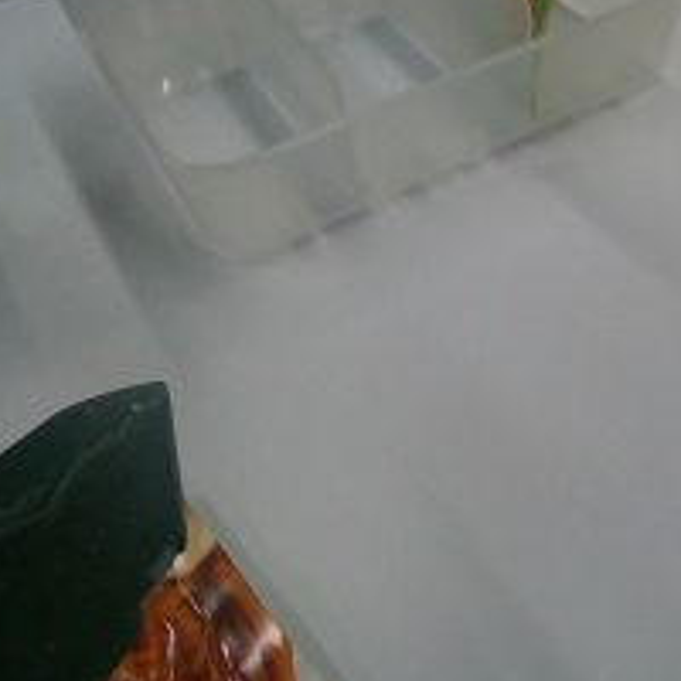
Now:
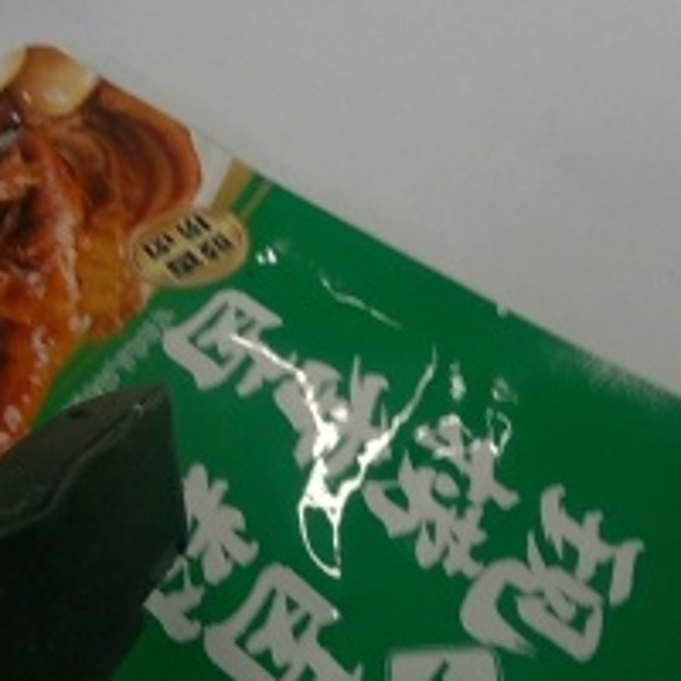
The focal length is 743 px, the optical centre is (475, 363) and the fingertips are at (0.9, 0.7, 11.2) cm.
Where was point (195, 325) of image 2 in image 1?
out of view
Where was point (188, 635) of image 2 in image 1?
out of view
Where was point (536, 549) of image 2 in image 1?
out of view
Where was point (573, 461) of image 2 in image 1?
out of view
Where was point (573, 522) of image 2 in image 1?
out of view
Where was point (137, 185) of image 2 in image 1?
out of view
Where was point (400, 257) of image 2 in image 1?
out of view
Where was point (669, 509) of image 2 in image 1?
out of view
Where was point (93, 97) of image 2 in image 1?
[207, 563]
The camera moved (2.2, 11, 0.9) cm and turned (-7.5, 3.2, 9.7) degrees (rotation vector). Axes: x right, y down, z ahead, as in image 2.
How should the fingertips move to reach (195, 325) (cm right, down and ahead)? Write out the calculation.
In image 1: out of view, so can't triangulate
Depth by eye ≈ 15.1 cm
Right of the camera = (x - centre x) × depth / focal length = (195 - 475) × 15.1 / 743 = -5.7 cm
Down from the camera = (y - centre y) × depth / focal length = (325 - 363) × 15.1 / 743 = -0.8 cm
From the fingertips = (right, down, depth) - fingertips = (-5.7, -0.8, 15.1) - (0.9, 0.7, 11.2) = (-6.6, -1.5, 3.9) cm
Between the fingers? no
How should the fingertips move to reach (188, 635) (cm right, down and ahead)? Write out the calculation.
In image 1: out of view, so can't triangulate
Depth by eye ≈ 12.4 cm
Right of the camera = (x - centre x) × depth / focal length = (188 - 475) × 12.4 / 743 = -4.8 cm
Down from the camera = (y - centre y) × depth / focal length = (635 - 363) × 12.4 / 743 = 4.5 cm
From the fingertips = (right, down, depth) - fingertips = (-4.8, 4.5, 12.4) - (0.9, 0.7, 11.2) = (-5.7, 3.8, 1.2) cm
Between the fingers? no
